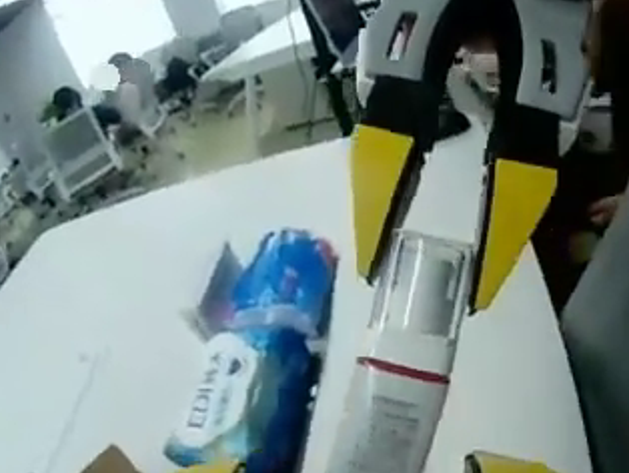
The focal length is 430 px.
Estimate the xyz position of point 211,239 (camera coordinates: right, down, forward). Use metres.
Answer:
(-0.165, 0.003, 0.667)

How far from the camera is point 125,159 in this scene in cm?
303.7

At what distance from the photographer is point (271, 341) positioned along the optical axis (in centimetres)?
36.4

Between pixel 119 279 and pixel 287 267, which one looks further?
pixel 119 279

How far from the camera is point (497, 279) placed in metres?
0.12

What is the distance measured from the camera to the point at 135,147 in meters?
3.36

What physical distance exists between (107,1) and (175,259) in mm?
5400

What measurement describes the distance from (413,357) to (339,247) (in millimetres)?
425

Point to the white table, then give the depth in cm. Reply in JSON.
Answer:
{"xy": [67, 395], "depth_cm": 48.5}

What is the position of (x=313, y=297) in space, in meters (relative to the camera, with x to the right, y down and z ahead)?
(-0.001, 0.063, 0.435)

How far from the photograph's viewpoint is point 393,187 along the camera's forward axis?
0.13 m

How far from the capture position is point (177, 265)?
64.2 centimetres

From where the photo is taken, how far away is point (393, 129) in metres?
0.13

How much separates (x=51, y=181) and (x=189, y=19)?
2.64 metres

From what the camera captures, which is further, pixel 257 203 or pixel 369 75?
pixel 257 203

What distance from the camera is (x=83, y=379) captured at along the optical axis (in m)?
0.50

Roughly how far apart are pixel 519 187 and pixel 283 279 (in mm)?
332

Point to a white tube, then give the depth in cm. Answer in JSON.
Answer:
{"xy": [375, 451], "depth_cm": 10.8}

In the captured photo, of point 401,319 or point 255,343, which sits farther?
point 255,343
